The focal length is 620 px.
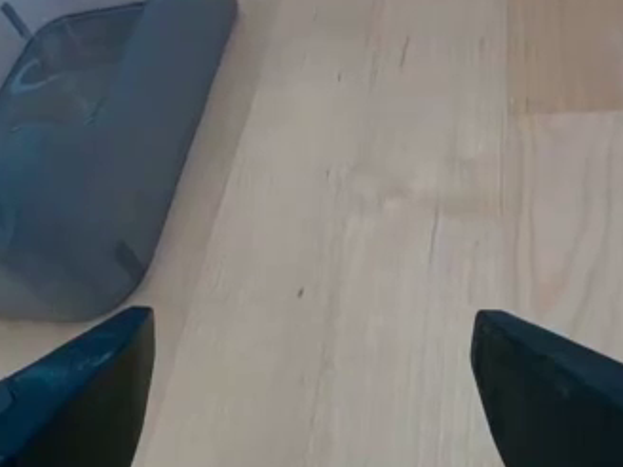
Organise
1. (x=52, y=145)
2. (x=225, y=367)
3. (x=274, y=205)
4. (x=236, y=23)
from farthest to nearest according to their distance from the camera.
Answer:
(x=236, y=23), (x=274, y=205), (x=225, y=367), (x=52, y=145)

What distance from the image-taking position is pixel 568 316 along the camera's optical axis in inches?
6.73

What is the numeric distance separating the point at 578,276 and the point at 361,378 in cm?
6.5

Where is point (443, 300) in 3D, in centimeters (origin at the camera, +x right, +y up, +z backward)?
(3.7, -1.9, -18.1)

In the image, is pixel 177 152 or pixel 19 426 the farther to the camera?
pixel 177 152

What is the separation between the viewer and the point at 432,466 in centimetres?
15.6

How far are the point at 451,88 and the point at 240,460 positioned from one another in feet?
0.48

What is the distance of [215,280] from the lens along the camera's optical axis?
20.2cm

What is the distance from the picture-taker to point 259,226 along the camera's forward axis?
0.691 ft

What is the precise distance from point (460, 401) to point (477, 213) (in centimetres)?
6.0

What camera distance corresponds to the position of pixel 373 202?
20.6cm

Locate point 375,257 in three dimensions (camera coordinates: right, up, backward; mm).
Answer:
(19, -7, -194)

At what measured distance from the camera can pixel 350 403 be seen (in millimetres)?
170

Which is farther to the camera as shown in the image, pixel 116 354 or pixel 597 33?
pixel 597 33

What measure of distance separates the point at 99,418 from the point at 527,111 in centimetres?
17.7

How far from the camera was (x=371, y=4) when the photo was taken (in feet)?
0.86

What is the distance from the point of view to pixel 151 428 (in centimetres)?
17.7

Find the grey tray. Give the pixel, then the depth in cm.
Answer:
(8, 169), 14.8 cm
